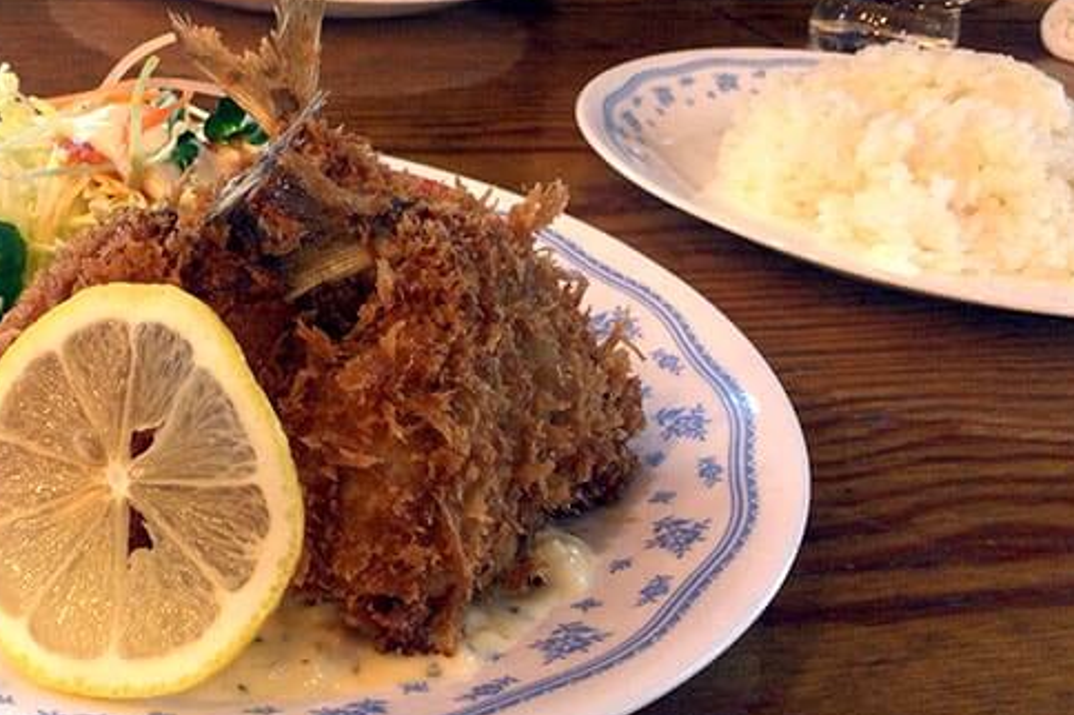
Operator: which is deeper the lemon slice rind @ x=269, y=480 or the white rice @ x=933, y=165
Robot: The white rice
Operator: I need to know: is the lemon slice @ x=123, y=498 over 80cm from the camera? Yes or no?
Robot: No
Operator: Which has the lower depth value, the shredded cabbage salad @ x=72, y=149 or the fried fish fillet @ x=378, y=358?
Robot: The fried fish fillet
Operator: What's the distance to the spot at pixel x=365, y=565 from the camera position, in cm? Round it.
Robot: 35cm
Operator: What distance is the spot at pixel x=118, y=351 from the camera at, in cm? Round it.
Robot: 34cm
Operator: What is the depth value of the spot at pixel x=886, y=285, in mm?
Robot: 480mm
